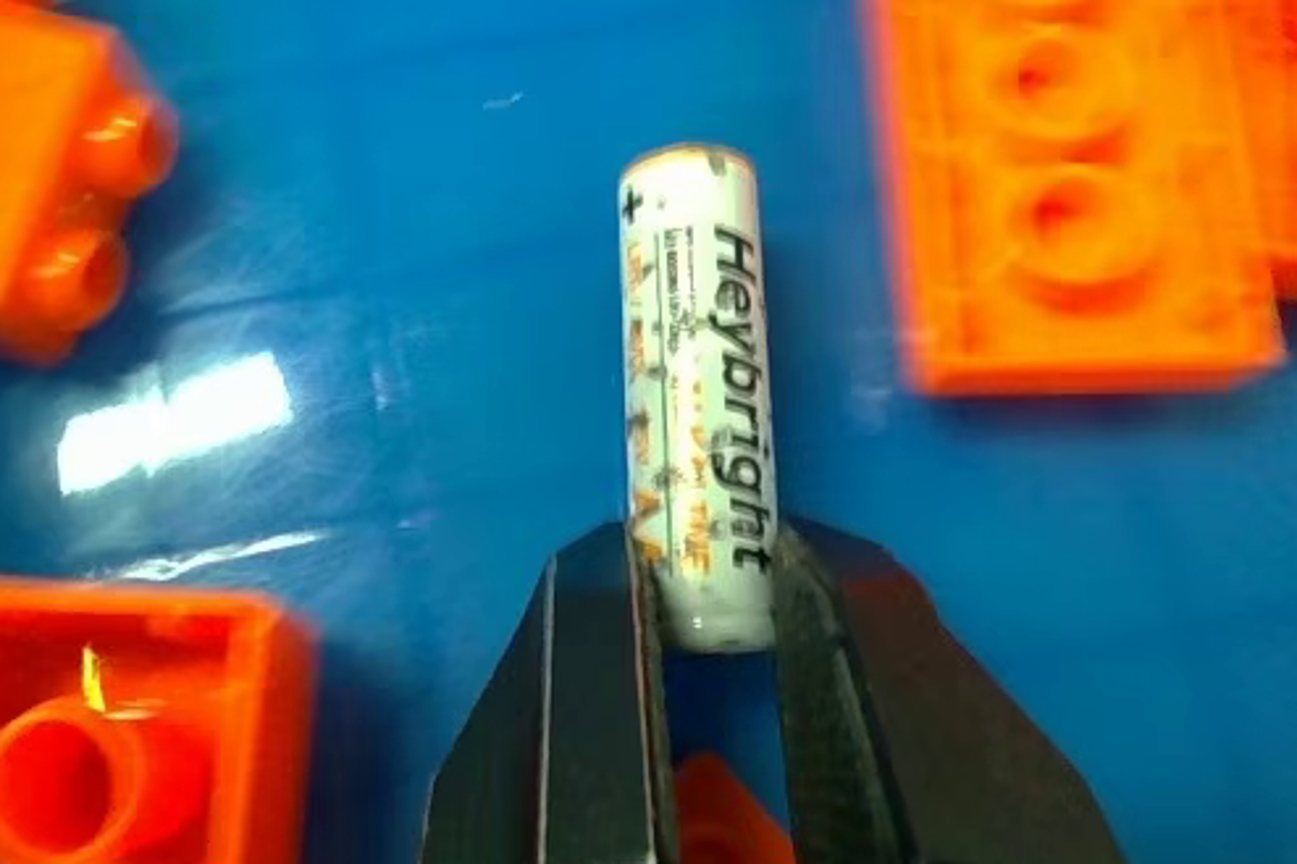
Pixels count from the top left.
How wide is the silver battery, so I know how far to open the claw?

1.4 centimetres

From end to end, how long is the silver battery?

5.0 centimetres

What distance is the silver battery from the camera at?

9.9 centimetres

